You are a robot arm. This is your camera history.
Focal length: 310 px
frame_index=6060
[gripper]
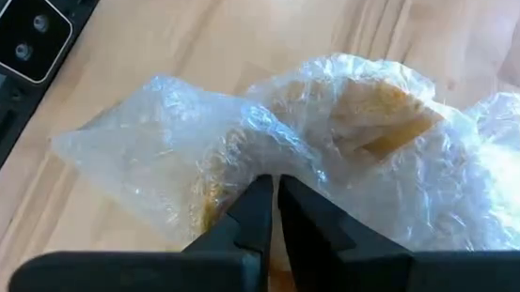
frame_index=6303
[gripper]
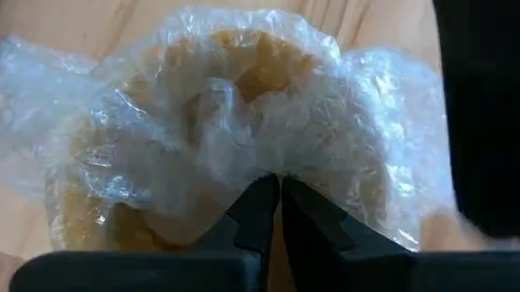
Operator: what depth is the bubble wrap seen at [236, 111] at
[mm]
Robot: 112 millimeters, roughly.
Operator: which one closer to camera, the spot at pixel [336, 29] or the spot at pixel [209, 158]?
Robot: Looks like the spot at pixel [209, 158].
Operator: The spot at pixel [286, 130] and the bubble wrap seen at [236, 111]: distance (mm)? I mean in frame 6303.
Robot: Somewhere around 19 millimeters.
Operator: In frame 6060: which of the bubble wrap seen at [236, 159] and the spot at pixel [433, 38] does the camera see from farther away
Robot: I think the spot at pixel [433, 38].
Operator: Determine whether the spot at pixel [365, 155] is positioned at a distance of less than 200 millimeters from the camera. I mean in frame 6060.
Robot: Yes
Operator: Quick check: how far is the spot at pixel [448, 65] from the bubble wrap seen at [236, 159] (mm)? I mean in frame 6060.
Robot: The distance is about 134 millimeters.
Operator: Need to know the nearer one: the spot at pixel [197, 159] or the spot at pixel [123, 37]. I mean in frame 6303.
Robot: The spot at pixel [197, 159] is closer.
